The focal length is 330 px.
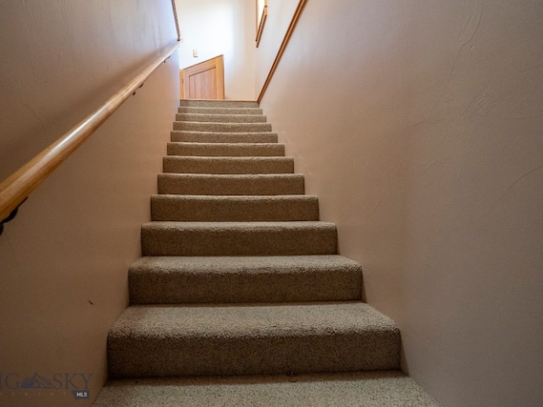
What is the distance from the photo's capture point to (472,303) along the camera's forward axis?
81cm

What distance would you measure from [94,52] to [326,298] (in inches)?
49.2

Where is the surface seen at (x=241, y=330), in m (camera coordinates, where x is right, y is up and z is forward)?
(-0.10, -0.44, 1.16)

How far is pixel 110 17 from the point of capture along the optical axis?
120 centimetres

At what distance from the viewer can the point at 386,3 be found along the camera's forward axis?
124cm

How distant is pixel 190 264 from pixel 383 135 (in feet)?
3.15

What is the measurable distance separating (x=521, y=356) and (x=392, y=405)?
425 millimetres

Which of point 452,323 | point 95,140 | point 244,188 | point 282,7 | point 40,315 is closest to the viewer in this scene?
point 40,315

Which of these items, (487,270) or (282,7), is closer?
(487,270)

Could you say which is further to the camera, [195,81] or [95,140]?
[195,81]

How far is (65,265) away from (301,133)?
183cm

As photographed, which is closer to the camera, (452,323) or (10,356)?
(10,356)

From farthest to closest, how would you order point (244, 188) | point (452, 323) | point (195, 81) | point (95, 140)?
point (195, 81) → point (244, 188) → point (95, 140) → point (452, 323)

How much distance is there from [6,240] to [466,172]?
1014mm

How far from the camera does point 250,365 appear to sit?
45.3 inches

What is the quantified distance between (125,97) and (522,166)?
117 centimetres

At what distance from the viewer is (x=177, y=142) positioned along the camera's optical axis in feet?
9.17

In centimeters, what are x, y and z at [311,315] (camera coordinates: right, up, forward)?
(16, -43, 127)

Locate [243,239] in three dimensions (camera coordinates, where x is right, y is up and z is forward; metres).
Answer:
(-0.14, -0.18, 1.67)

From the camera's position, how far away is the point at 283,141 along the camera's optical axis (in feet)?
9.43

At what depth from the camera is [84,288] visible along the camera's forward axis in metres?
0.96

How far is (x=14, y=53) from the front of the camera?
0.65m

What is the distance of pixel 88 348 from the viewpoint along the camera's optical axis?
0.97 meters
